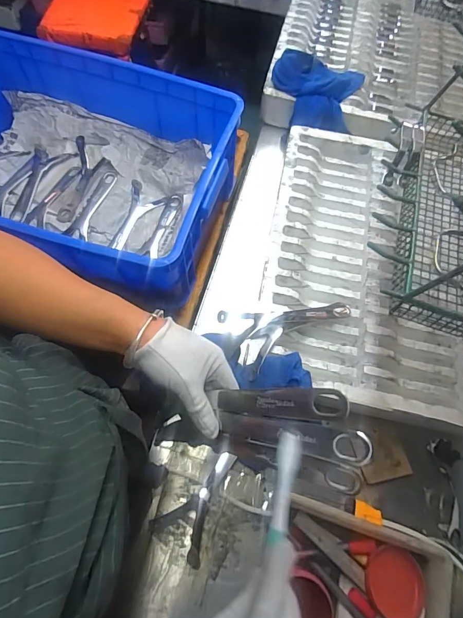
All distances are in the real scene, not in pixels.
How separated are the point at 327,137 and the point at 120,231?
46.6cm

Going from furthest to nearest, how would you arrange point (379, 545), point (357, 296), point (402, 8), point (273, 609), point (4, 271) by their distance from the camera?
1. point (402, 8)
2. point (357, 296)
3. point (379, 545)
4. point (4, 271)
5. point (273, 609)

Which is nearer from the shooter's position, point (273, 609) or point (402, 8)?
point (273, 609)

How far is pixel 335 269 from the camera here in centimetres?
68.9

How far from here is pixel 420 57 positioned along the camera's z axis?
870 millimetres

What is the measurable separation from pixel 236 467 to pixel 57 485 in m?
0.367

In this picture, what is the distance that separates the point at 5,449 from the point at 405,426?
1.956 ft

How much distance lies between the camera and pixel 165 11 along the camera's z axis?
1.357 m

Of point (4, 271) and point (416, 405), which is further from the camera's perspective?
point (416, 405)

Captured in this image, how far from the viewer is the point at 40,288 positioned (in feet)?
1.153

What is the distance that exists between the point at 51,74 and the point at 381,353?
31.09 inches

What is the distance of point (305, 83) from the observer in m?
0.780

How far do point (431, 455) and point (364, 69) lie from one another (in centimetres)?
83.7

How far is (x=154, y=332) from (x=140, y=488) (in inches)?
7.02

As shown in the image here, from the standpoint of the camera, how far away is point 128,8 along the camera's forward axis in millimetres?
1112

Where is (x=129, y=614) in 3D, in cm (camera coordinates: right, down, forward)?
(-13.5, 39.2, 55.9)

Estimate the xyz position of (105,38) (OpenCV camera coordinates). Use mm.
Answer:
(-399, -864, 1095)

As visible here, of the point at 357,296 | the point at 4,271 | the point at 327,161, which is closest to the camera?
the point at 4,271

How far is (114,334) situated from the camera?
358 millimetres

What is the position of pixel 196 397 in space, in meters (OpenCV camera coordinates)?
(-0.032, 0.074, 0.356)

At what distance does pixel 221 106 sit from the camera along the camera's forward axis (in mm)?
631

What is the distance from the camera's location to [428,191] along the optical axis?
49.5 centimetres

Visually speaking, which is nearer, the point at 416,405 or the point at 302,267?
the point at 416,405
